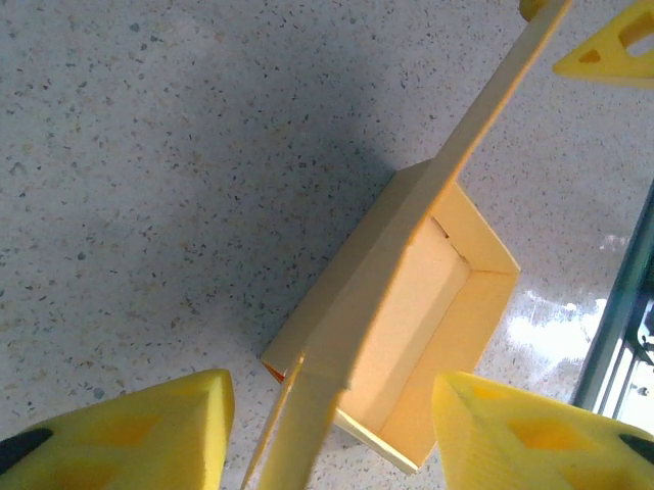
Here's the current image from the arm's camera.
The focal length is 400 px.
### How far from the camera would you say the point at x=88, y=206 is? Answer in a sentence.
I'd estimate 17.8 cm.

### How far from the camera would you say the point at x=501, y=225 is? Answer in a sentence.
I'd estimate 32.3 cm.

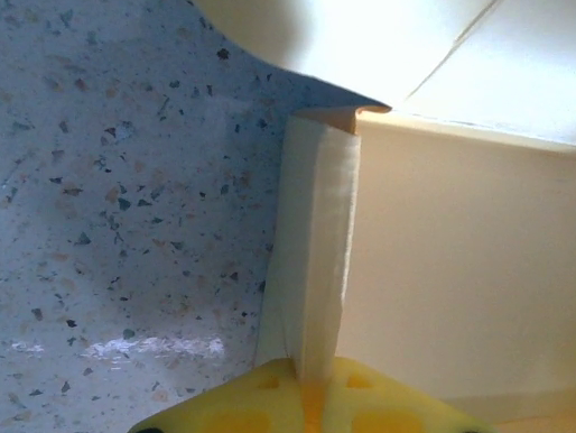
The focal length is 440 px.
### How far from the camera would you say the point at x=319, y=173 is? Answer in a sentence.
I'd estimate 8.7 cm.

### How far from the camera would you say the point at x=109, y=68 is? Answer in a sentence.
I'd estimate 9.2 cm.

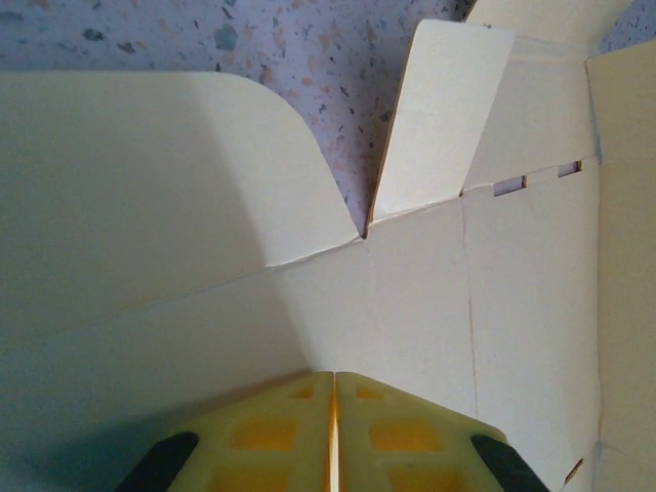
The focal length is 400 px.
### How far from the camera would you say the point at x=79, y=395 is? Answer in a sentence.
I'd estimate 6.4 cm.

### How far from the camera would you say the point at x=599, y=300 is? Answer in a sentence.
I'd estimate 18.3 cm.

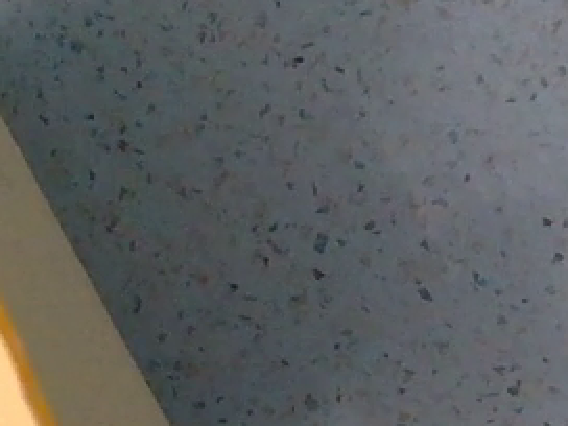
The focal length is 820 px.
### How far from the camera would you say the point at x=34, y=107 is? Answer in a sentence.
I'd estimate 22.4 cm.

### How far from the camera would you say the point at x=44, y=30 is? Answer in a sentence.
I'd estimate 22.4 cm.

